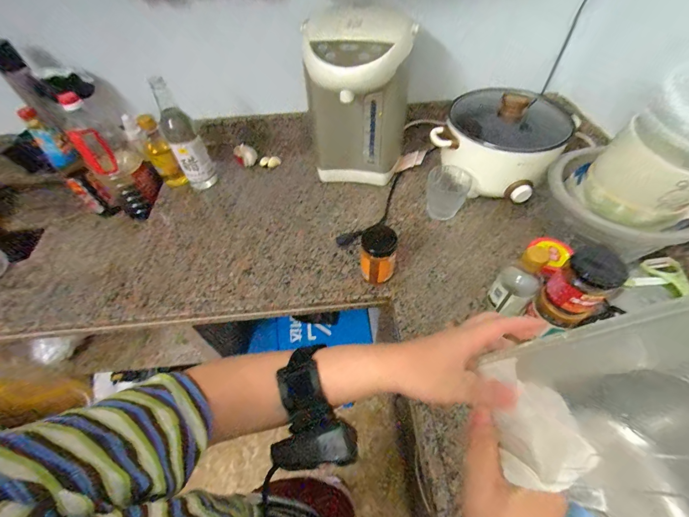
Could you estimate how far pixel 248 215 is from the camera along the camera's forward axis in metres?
0.68

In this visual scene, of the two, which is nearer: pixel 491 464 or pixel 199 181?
pixel 491 464

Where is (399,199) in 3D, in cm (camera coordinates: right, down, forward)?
(12.3, -13.0, 70.0)

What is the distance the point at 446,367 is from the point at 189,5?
0.81 metres

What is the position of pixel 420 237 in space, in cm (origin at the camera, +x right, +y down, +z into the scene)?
(15.2, -4.2, 63.4)

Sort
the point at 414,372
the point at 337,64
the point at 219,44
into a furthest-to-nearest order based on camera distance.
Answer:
the point at 219,44 > the point at 337,64 > the point at 414,372

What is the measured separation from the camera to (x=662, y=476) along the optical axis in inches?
20.81

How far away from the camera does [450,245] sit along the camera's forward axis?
61.6cm

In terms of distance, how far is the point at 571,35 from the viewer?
713 mm

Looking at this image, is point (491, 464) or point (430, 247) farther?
point (430, 247)

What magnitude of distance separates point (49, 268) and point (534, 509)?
99.1cm

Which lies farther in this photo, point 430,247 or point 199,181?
point 199,181

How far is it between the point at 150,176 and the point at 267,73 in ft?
1.78

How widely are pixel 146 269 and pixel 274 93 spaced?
31.60 inches

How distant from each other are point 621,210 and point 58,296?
0.99m

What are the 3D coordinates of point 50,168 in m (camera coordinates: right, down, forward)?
(-0.711, -0.217, 0.764)

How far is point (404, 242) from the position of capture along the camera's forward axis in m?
0.63

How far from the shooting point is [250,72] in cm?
97.1

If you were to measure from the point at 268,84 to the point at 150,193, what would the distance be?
1.848 ft

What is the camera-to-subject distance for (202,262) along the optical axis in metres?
0.61

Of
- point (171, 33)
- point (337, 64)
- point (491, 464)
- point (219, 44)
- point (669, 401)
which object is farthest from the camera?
point (219, 44)

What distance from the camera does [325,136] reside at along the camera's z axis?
0.67 metres

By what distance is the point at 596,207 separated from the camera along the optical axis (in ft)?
1.73
